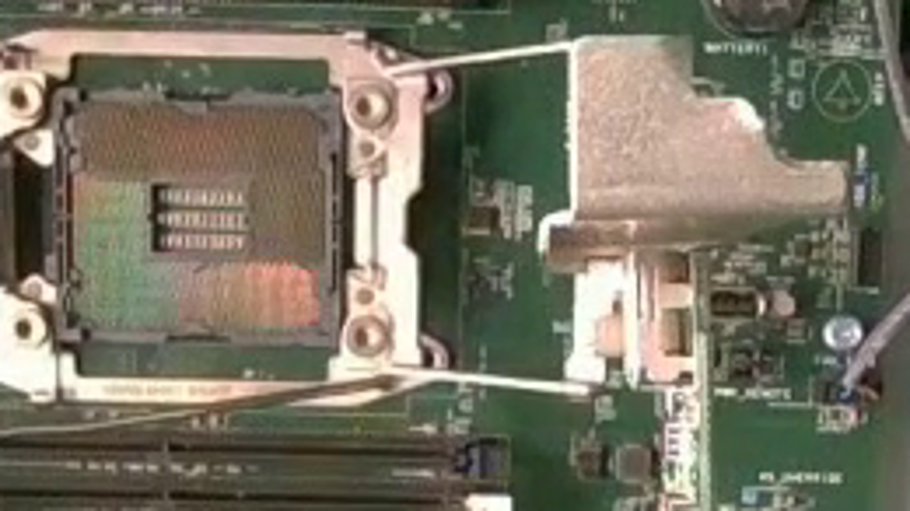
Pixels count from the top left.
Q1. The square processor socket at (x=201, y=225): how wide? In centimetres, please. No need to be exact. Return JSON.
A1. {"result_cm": 6}

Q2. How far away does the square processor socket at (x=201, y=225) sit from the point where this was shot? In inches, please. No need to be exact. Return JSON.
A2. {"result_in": 11}

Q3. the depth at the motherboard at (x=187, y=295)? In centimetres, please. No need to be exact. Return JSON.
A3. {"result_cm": 29}

